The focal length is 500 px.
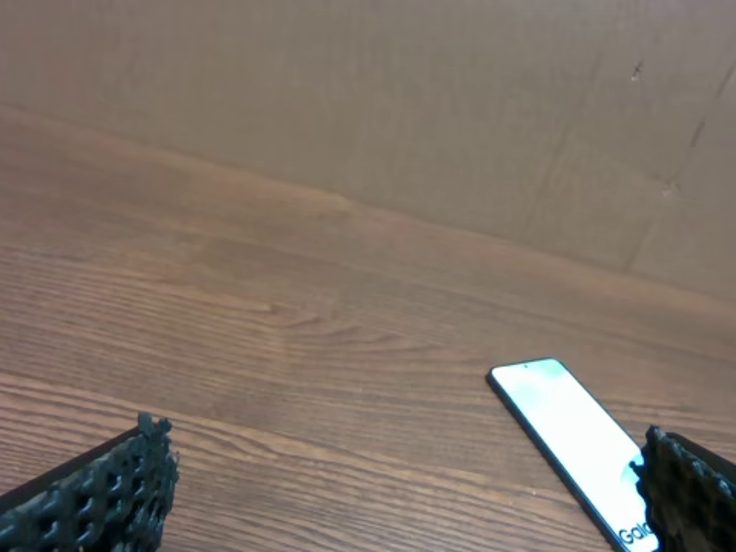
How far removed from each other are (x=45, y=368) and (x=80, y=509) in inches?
10.88

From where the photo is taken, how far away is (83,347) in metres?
0.328

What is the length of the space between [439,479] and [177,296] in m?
0.232

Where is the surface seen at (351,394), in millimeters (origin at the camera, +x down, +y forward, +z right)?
(80, 339, -10)

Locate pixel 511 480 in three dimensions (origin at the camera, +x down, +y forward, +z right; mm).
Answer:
(129, 305, 90)

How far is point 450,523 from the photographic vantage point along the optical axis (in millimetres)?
272

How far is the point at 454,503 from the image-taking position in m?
0.284

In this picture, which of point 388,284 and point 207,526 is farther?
point 388,284

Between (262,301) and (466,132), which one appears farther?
(466,132)

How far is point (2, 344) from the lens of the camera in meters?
0.317

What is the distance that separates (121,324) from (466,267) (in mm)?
329

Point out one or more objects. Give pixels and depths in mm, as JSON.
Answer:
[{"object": "cardboard wall", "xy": [427, 108], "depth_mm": 558}]

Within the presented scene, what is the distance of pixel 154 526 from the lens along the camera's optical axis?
94mm

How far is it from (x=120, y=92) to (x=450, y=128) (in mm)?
378

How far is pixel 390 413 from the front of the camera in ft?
1.090

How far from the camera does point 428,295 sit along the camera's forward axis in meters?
0.466

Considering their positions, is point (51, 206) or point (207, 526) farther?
point (51, 206)

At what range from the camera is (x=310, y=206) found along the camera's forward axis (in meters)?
0.569
